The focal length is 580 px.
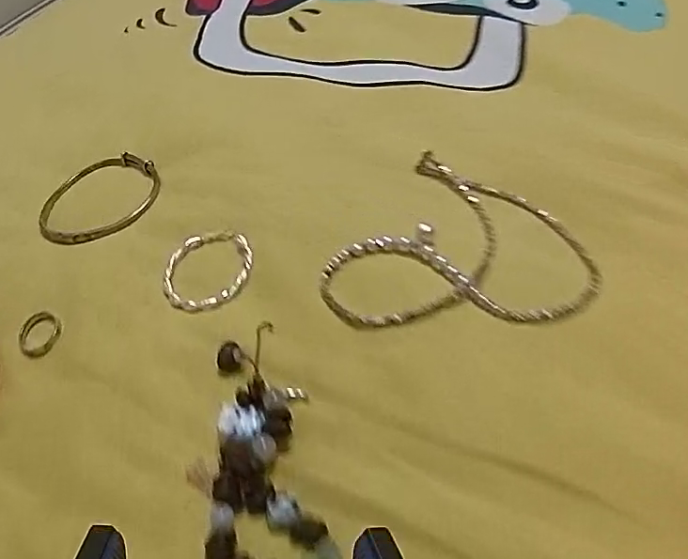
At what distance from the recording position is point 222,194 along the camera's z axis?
272 mm

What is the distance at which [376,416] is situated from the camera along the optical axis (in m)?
0.181

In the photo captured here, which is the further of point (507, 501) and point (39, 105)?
point (39, 105)

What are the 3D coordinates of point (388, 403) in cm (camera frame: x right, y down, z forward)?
(1.5, 3.9, 18.4)

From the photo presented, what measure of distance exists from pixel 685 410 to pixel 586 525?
5.7cm

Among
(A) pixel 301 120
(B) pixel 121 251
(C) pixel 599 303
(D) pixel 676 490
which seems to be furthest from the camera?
(A) pixel 301 120

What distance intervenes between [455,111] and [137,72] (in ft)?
0.798

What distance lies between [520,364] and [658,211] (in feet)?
0.368

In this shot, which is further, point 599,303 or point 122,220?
point 122,220

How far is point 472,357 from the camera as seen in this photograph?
19.2 cm

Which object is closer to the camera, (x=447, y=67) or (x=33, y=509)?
(x=33, y=509)

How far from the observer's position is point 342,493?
165 millimetres

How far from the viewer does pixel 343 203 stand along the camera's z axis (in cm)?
25.3

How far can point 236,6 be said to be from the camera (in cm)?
46.8

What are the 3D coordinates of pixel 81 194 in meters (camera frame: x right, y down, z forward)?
(-0.142, -0.052, 0.296)

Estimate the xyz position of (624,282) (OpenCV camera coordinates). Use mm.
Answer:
(110, -3, 208)

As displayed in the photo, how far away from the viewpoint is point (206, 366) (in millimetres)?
203

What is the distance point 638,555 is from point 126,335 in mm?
200

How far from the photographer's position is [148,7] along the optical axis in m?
0.538

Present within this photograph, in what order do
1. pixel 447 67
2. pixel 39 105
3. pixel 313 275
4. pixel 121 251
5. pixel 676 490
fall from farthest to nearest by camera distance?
pixel 39 105 > pixel 447 67 > pixel 121 251 > pixel 313 275 > pixel 676 490

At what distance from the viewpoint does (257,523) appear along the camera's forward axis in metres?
0.161

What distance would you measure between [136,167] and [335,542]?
0.232 meters

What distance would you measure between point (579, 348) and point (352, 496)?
9.3 cm
